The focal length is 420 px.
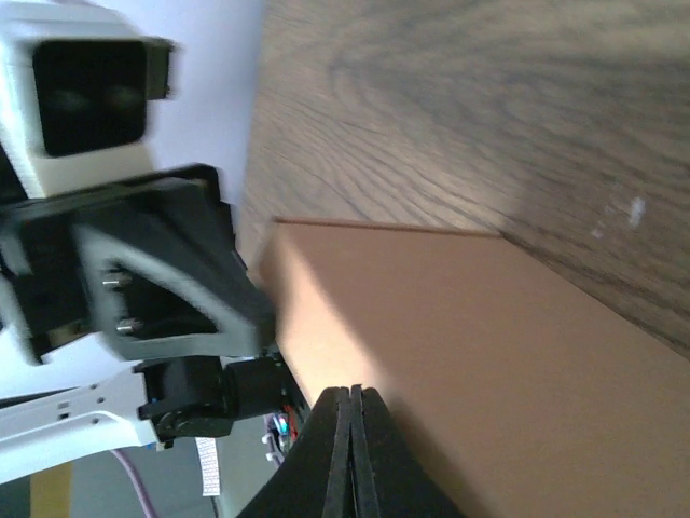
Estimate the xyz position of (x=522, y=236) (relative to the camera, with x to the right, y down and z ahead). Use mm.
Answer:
(92, -11, 215)

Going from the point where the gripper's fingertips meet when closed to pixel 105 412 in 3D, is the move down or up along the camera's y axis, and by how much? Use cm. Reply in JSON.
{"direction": "down", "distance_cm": 10.2}

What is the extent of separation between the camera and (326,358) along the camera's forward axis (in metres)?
0.12

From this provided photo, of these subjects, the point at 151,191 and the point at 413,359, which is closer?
the point at 413,359

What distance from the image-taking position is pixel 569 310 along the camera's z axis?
16.5 cm

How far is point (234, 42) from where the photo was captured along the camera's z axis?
0.58m

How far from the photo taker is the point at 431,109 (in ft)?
0.88

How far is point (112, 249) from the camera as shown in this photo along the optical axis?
0.487 feet

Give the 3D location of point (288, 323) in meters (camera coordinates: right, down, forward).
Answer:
(-0.018, 0.021, 0.140)

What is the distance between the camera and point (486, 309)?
14.4 centimetres

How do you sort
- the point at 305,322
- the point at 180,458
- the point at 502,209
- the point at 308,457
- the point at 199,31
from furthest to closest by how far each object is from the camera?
the point at 180,458, the point at 199,31, the point at 502,209, the point at 305,322, the point at 308,457

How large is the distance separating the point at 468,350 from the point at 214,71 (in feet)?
1.92

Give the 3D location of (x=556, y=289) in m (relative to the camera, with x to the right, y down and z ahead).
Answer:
(0.092, 0.013, 0.181)

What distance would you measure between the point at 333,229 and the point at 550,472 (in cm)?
10.7

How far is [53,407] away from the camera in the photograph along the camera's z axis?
36.6 cm

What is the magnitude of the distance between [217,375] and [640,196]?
0.38 meters

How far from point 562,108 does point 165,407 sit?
38.5 centimetres

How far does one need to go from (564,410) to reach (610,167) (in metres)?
0.12

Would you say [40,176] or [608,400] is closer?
[608,400]

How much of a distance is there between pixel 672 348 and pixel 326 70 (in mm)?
340

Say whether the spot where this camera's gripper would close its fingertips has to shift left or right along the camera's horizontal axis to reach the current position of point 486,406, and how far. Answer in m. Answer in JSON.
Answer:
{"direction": "right", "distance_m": 0.032}

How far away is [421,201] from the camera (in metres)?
0.28

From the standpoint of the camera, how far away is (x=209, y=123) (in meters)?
0.61

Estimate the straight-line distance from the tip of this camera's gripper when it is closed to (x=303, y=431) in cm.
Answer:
2.6

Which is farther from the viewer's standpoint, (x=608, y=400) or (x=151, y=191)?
(x=151, y=191)

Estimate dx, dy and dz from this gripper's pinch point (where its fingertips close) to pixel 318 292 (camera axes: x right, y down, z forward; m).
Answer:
(-0.009, -0.024, 0.030)

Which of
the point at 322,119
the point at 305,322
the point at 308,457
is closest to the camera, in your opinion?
the point at 308,457
